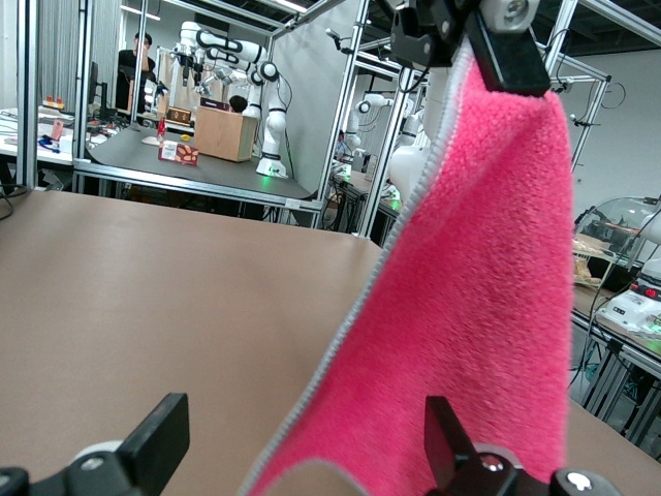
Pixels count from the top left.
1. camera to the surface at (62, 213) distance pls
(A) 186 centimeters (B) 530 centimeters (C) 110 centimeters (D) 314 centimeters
C
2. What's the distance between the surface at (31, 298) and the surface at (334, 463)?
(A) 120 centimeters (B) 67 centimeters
B
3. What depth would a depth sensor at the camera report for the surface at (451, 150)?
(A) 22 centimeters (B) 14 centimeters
A
